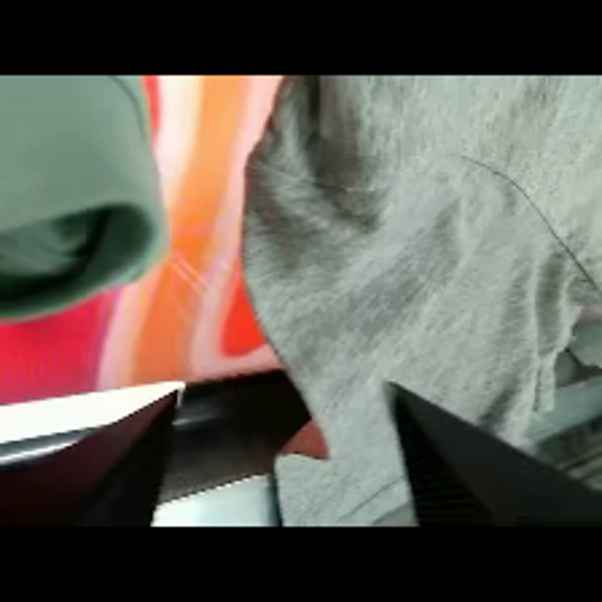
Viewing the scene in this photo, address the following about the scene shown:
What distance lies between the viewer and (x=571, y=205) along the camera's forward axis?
271 millimetres

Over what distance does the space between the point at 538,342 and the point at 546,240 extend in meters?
0.06

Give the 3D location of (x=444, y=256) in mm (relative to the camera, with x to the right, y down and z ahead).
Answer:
(59, -20, 233)

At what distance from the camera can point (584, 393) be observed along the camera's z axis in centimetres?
39.2

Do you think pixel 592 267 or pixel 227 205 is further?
pixel 592 267

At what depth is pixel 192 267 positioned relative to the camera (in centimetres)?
18.1

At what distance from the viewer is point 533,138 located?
233mm

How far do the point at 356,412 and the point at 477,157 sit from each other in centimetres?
10.6

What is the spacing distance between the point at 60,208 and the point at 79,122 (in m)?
0.01

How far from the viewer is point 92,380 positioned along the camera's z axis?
0.599 ft

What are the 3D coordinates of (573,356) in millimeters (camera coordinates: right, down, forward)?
(167, 25, 368)

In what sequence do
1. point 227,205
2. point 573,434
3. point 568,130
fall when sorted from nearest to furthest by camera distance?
point 227,205, point 568,130, point 573,434

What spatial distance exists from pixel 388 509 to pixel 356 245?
0.17 m

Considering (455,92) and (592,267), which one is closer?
(455,92)

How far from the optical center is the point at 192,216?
0.17 m

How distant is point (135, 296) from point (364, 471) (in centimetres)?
15.5

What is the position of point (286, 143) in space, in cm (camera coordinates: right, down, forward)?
(0.1, -4.6, 17.6)

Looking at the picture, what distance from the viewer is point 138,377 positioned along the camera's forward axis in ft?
0.63

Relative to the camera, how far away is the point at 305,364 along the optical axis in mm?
227

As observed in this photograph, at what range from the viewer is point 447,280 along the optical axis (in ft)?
0.80

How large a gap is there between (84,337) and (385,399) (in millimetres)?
134

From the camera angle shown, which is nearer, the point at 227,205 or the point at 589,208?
the point at 227,205

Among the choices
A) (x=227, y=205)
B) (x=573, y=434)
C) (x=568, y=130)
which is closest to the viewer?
(x=227, y=205)
